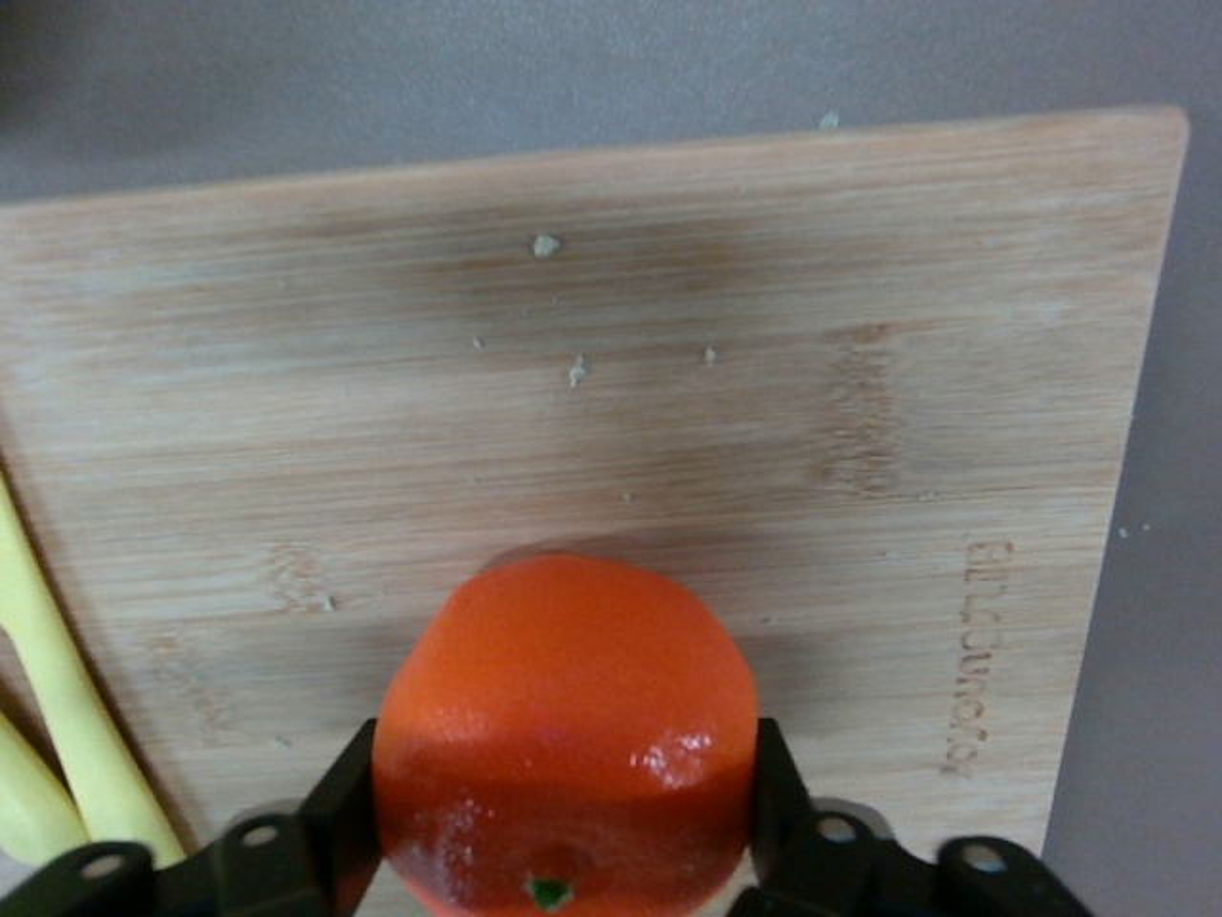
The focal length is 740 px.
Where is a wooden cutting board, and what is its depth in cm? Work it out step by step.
Position in the image: (294, 400)
Opposite edges: (34, 533), (1115, 476)
Size in pixels = √((1115 − 34)² + (533 − 476)²) = 1083 px
Real size ≈ 22.9 cm
Depth = focal length × real size ÷ size in pixels = 740 × 22.9 ÷ 1083 = 15.6 cm
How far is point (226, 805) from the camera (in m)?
0.19
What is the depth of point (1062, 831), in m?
0.21
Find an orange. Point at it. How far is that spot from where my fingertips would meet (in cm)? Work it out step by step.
Where the fingertips would meet: at (570, 746), depth ≈ 16.4 cm
Orange: at (566, 736), depth ≈ 11.7 cm
Forward = object depth − fingertip depth = 11.7 − 16.4 = -4.7 cm
Right of the fingertips ≈ 0.2 cm
Down from the fingertips ≈ -1.9 cm
Total distance = √(forward² + right² + down²) = √((-4.7)² + 0.2² + (-1.9)²) = 5.1 cm
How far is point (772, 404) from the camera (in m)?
0.15
